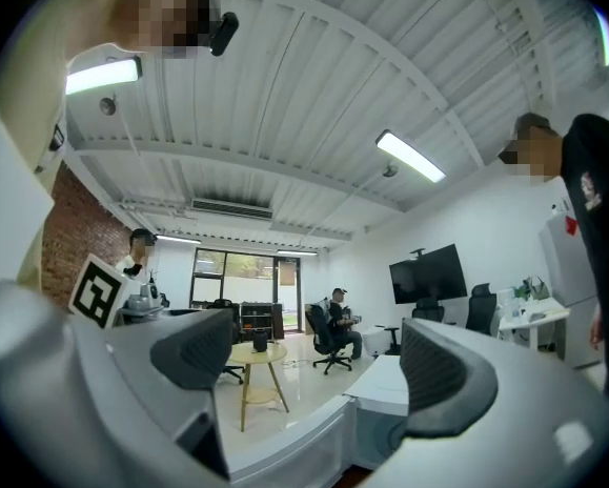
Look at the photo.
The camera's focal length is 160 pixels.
Prompt: Where along the depth axis is point 441,146, counting from the camera, in feet? Spell it out.
Response: Five feet.

Prompt: distance camera point 421,235
Answer in feet. Spell it out.
Response: Nine feet.

Prompt: Please estimate how far point 293,121 lies from point 433,216. Answer in feet. Spell it out.
Response: Nine feet.

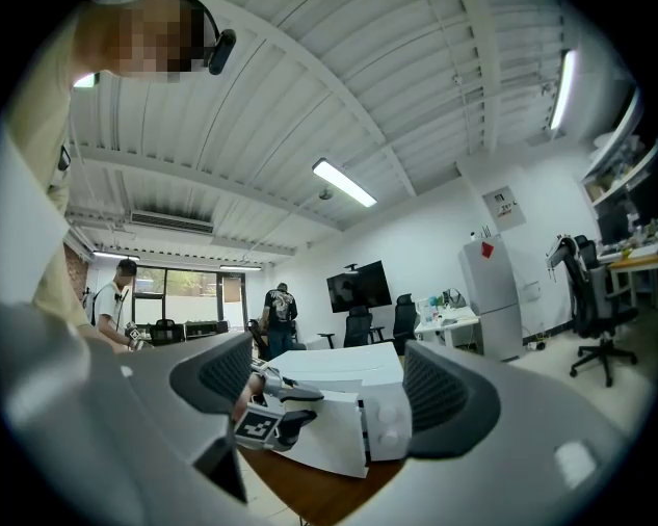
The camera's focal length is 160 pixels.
Prompt: Where along the depth axis is point 326,219, counting from the camera, in feet? Spell it out.
Response: Eleven feet.

Prompt: distance camera point 430,208
Answer in feet. Spell it out.
Response: Eight feet.

Prompt: Please estimate how far point 430,208 lies from point 326,219. Answer in feet. Spell it out.
Response: Seven feet.

